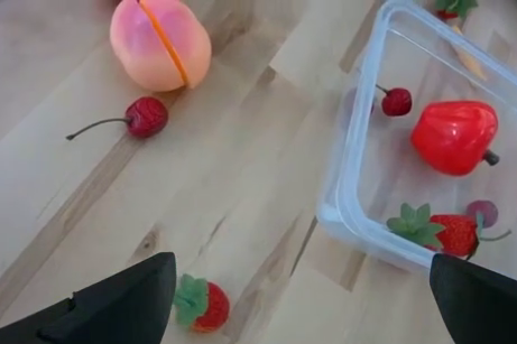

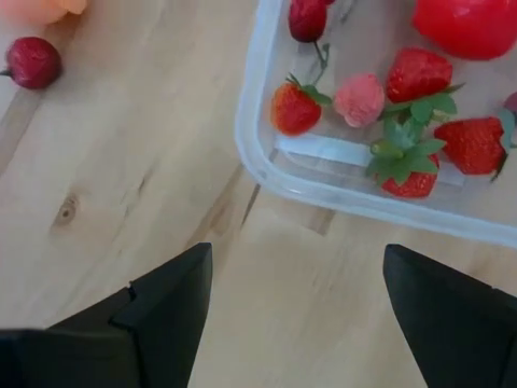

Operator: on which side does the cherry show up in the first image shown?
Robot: Right
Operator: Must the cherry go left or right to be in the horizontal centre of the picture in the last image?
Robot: Right
